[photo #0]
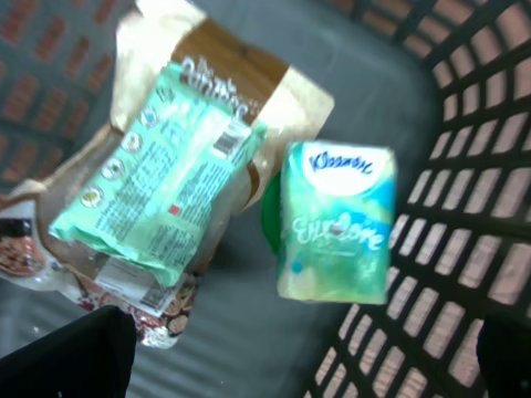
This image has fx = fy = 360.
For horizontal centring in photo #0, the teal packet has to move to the right.
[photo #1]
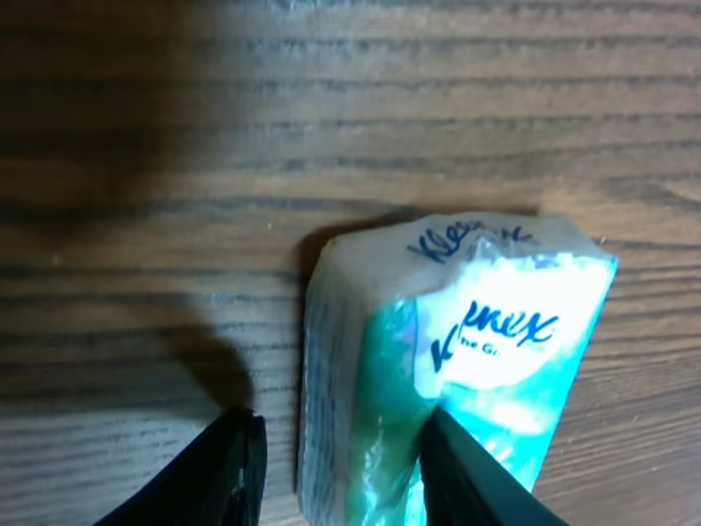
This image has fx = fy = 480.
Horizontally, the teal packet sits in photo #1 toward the right.
